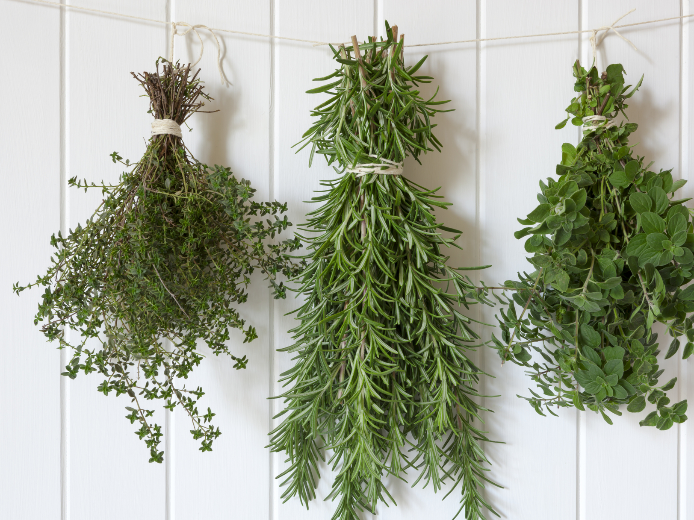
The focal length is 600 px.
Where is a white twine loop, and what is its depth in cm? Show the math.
Location: (201, 44)
Edges: (171, 21), (228, 82)
Apparent size = √((228 - 171)² + (82 - 21)²) = 83 px
True size ≈ 6.0 cm
Distance from the camera = focal length · true size / apparent size = 600 · 6.0 / 83 = 43.4 cm
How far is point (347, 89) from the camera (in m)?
0.394
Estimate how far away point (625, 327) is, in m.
0.390
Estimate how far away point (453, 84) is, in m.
0.434
